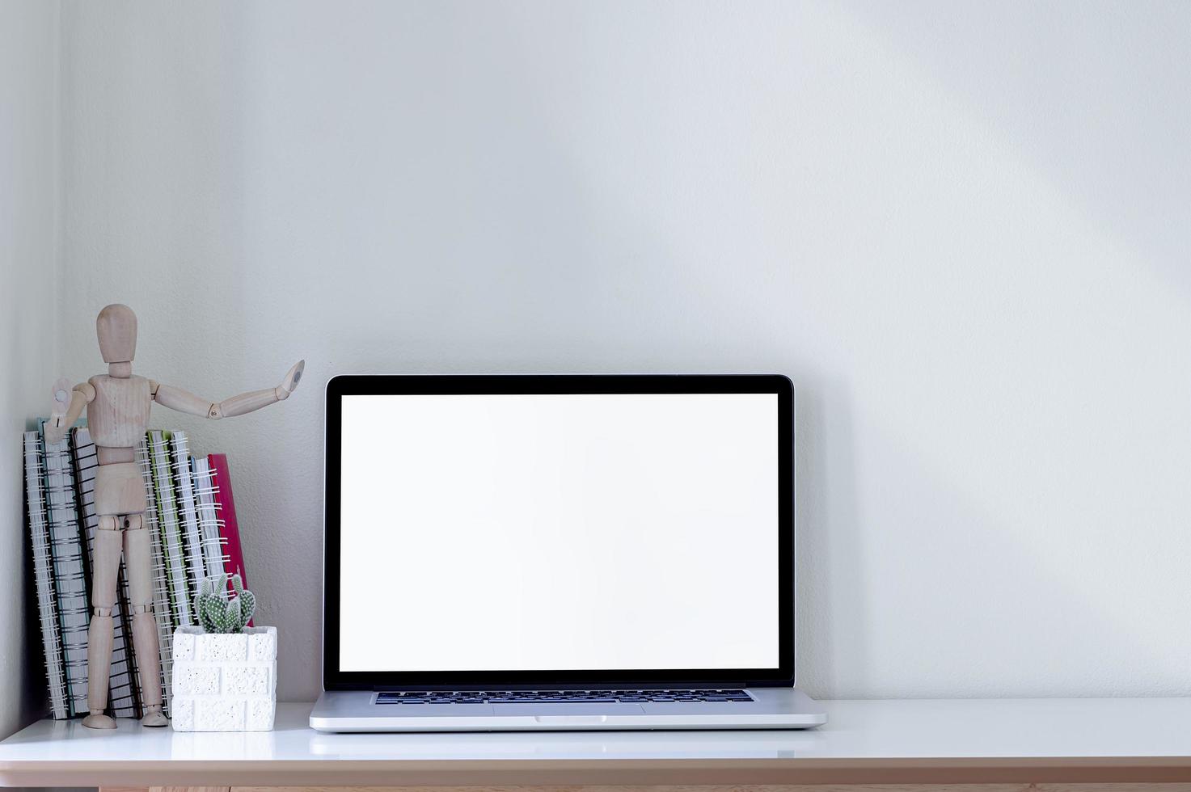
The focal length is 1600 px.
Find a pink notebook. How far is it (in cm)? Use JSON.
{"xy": [228, 518], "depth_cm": 121.3}
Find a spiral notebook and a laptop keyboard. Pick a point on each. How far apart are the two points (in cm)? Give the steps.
Spiral notebook: at (68, 567), depth ~ 117.7 cm
Laptop keyboard: at (555, 696), depth ~ 121.7 cm
Offset in the image plane ~ 37.3 cm
Depth offset = 121.7 - 117.7 = 4.0 cm
Distance = sqrt(offset in the image plane**2 + depth offset**2) = sqrt(37.3**2 + 4.0**2) = 37.5 cm
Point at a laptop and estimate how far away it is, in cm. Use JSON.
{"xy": [560, 553], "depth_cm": 124.3}
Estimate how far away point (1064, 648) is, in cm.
129.7
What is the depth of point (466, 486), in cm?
124.1
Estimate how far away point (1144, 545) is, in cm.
130.6
